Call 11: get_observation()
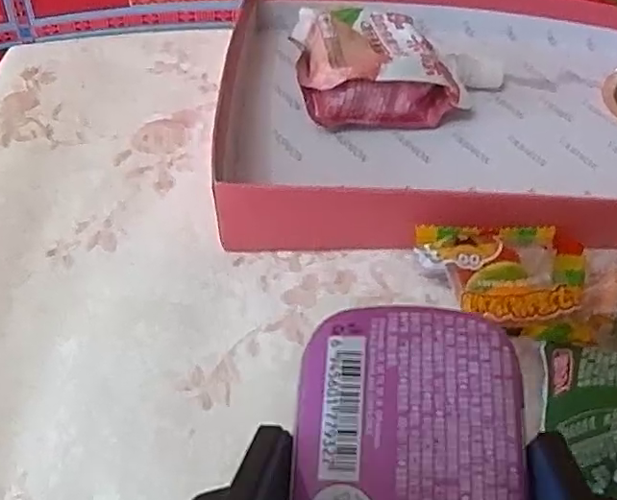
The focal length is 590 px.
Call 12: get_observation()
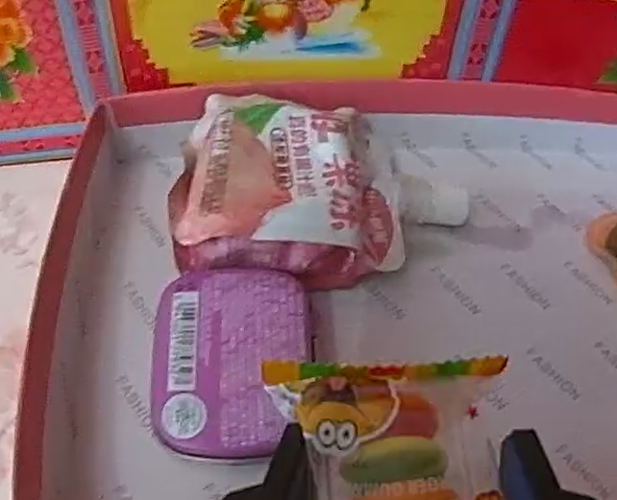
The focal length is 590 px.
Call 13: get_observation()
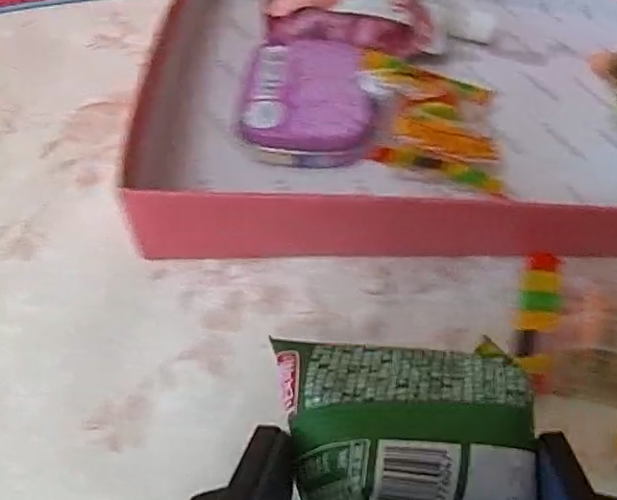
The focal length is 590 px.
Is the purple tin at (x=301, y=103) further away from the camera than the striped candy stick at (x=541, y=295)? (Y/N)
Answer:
Y
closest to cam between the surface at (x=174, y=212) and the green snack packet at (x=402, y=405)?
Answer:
the green snack packet at (x=402, y=405)
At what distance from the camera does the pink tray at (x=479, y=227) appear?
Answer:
0.170m
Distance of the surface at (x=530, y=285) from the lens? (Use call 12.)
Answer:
0.199m
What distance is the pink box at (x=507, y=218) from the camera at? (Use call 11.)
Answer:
0.196m
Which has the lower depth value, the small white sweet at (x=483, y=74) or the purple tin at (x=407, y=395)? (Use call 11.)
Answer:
the purple tin
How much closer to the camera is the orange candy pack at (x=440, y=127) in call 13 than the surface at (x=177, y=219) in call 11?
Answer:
0.038m
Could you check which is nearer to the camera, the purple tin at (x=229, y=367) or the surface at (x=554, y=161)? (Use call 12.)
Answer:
the purple tin at (x=229, y=367)
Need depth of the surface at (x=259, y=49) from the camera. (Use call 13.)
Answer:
0.220m
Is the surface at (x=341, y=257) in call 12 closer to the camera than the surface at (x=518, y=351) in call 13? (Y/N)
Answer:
N
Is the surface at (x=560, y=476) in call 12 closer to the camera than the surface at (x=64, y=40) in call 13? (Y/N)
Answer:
Y
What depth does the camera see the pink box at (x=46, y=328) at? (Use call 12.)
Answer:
0.160m
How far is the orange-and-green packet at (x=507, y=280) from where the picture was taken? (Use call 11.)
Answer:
0.173m
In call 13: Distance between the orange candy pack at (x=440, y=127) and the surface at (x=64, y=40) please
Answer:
0.193m
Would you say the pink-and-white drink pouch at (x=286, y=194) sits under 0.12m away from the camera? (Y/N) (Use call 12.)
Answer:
N
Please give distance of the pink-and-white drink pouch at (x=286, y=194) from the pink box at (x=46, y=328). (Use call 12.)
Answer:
0.085m
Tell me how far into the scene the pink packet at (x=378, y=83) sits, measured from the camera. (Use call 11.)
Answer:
0.236m
